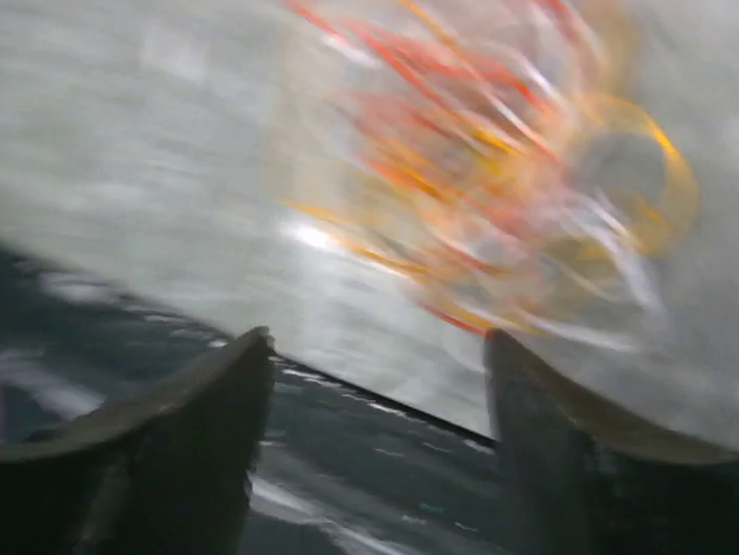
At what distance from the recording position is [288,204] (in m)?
0.24

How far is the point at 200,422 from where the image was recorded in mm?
97

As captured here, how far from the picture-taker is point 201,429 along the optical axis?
9.8 cm

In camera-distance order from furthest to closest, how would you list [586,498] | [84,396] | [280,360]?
[84,396] → [280,360] → [586,498]

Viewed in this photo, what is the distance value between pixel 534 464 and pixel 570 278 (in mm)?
116

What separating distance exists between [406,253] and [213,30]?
0.13 m

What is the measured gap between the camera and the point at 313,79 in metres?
0.23

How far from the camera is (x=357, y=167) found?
0.731 ft

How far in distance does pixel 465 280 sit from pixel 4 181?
0.870ft

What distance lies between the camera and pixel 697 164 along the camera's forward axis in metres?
0.17

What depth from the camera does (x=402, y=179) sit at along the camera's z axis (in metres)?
0.22

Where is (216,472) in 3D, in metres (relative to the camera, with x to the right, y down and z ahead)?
(-0.030, 0.038, 0.106)

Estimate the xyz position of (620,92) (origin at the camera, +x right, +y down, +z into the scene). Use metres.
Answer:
(0.088, -0.065, 0.181)

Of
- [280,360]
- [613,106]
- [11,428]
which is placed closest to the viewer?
[613,106]

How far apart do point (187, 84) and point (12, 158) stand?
125 mm

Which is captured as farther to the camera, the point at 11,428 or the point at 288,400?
the point at 11,428

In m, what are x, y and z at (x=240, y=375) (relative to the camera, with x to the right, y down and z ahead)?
(-0.029, 0.022, 0.121)

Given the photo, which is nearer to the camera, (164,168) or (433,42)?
(433,42)

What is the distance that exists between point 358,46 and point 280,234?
8.6cm

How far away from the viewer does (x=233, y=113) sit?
0.795 feet

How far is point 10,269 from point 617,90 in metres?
0.33

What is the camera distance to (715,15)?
0.549 ft

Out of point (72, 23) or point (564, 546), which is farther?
point (72, 23)
